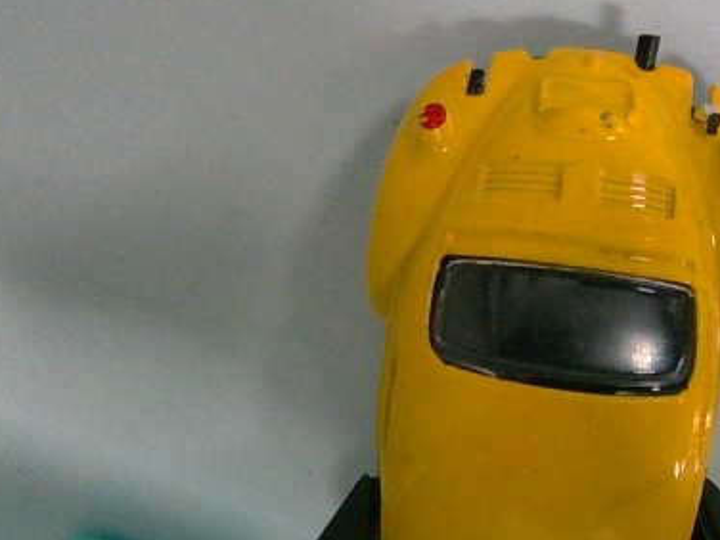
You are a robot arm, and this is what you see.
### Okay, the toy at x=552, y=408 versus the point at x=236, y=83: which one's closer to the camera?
toy at x=552, y=408

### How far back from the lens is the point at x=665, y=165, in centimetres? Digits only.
7.7

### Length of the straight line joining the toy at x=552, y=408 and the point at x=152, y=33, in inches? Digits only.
3.2

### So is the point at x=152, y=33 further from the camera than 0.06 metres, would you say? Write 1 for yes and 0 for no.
1

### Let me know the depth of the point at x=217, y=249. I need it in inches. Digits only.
5.1

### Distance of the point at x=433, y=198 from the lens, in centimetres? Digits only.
8.4

